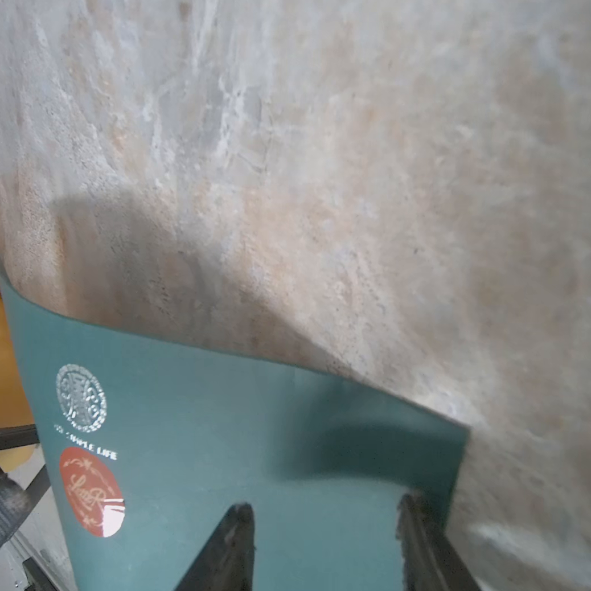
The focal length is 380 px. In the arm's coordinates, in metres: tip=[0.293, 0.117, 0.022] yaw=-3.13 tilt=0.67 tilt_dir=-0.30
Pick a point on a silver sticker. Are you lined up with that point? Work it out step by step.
Silver sticker: pixel (80, 399)
Where the gripper would land if lowered vertically: (350, 492)
Offset right in the image ~ -0.106 m
Offset up in the image ~ 0.001 m
Image right, in the arm's axes = (cos(yaw), sin(yaw)) = (cos(-3.13), sin(-3.13)) = (-1.000, -0.012)
Image up, in the arm's axes = (-sin(yaw), cos(yaw)) = (0.012, -1.000)
Move = offset right * image right + offset up * image up = -0.106 * (-1.000, -0.012) + 0.001 * (0.012, -1.000) = (0.106, 0.000) m
Target = tip + move = (0.293, 0.117) + (0.106, 0.000) = (0.399, 0.117) m
Distance to move = sqrt(0.106**2 + 0.000**2) = 0.106 m
Lined up (within 0.02 m)? 0.106 >= 0.02, so no
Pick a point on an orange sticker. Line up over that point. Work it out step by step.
Orange sticker: pixel (91, 493)
Where the gripper would land if lowered vertically: (350, 492)
Offset right in the image ~ -0.114 m
Offset up in the image ~ -0.043 m
Image right, in the arm's axes = (cos(yaw), sin(yaw)) = (cos(-3.13), sin(-3.13)) = (-1.000, -0.012)
Image up, in the arm's axes = (-sin(yaw), cos(yaw)) = (0.012, -1.000)
Move = offset right * image right + offset up * image up = -0.114 * (-1.000, -0.012) + (-0.043) * (0.012, -1.000) = (0.113, 0.044) m
Target = tip + move = (0.293, 0.117) + (0.113, 0.044) = (0.406, 0.161) m
Distance to move = sqrt(0.113**2 + 0.044**2) = 0.121 m
Lined up before moving (within 0.02 m)? 0.121 >= 0.02, so no
